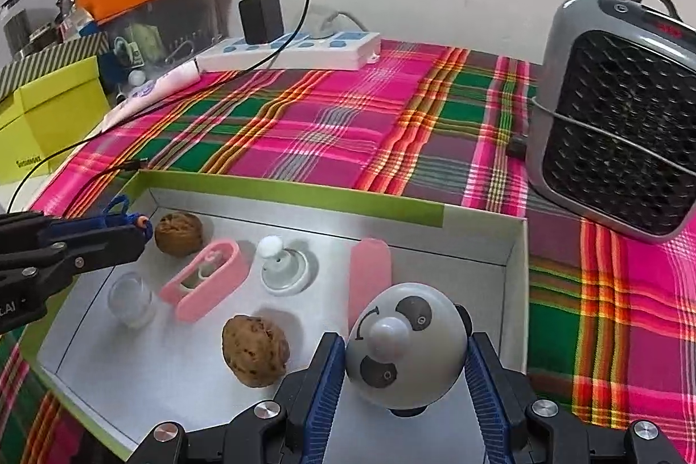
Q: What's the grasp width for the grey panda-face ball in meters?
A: 0.039 meters.
